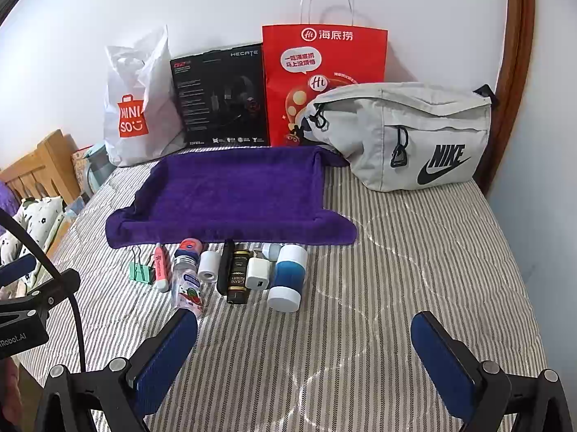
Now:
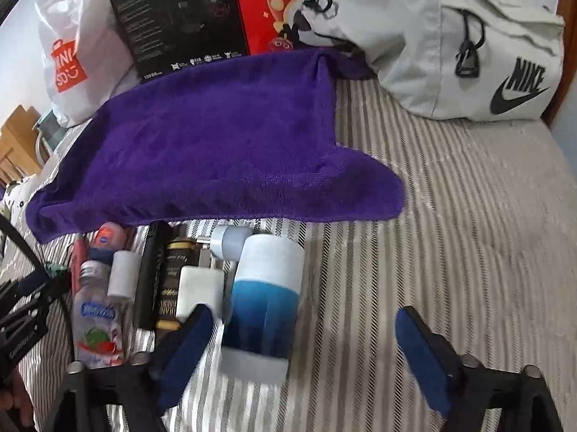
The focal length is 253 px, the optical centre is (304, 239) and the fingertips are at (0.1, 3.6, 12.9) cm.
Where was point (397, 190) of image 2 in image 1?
[354, 232]
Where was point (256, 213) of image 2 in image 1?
[281, 240]
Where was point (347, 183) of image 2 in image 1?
[328, 227]
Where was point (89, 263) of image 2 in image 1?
[183, 256]
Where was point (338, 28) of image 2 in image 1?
[328, 139]
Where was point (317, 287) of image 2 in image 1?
[312, 274]
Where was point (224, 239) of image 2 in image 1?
[270, 248]
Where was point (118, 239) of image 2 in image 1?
[198, 247]
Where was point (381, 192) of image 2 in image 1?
[346, 232]
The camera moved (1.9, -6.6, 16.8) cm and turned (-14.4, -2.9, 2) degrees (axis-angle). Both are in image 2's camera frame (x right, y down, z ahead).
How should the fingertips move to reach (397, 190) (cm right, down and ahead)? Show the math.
In image 1: (354, 232)
Lens distortion: too large to triangulate
Depth by eye: about 15.8 cm
Right of the camera: about 6.2 cm
Down from the camera: about -3.2 cm
From the fingertips = (right, down, depth) - fingertips = (6.2, -3.2, 15.8) - (0.1, 3.6, 12.9) = (6.1, -6.8, 2.9) cm
Would closing now pinch that exact spot? no
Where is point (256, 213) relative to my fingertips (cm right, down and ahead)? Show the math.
In image 1: (281, 240)
Lens distortion: small
Corrected for the turn = (281, 240) rotated by (14.4, 2.9, -2) degrees = (292, 176)
Disparity in y = 176 - 213 = -37 px
Pixels from centre = 176 - 239 = -63 px
Depth = (focal length * move down - pixels from centre * move ahead) / disparity = (253 * (-6.6) - (-63) * 16.8) / (-37) = (-1669.8 - (-1058.4)) / (-37) = -611.4 / (-37) = 16.5 cm
Right of the camera = (x - centre x) * depth / focal length = (256 - 304) * 16.5 / 253 = -3.1 cm
Down from the camera = (y - centre y) * depth / focal length = (213 - 239) * 16.5 / 253 = -1.7 cm
From the fingertips = (right, down, depth) - fingertips = (-3.1, -1.7, 16.5) - (0.1, 3.6, 12.9) = (-3.2, -5.3, 3.6) cm
Would closing now pinch that exact spot? no
